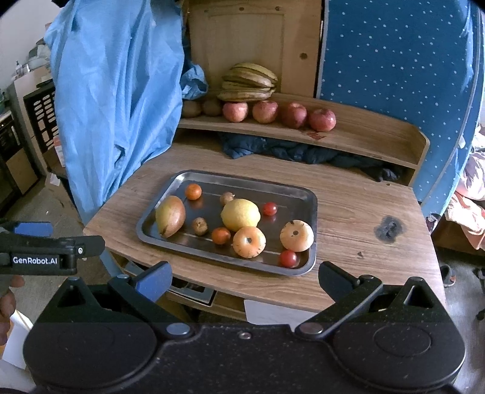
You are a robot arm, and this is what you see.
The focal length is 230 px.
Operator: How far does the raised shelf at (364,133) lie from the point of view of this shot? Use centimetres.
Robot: ~51.0 cm
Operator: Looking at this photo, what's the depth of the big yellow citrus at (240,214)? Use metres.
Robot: ~0.343 m
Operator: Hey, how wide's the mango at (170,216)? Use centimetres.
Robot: ~5.8 cm
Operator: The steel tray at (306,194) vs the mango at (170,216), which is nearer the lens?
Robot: the mango
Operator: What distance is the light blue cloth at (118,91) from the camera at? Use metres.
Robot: ~0.365 m
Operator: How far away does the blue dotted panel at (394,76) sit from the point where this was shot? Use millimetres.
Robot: ~387 mm
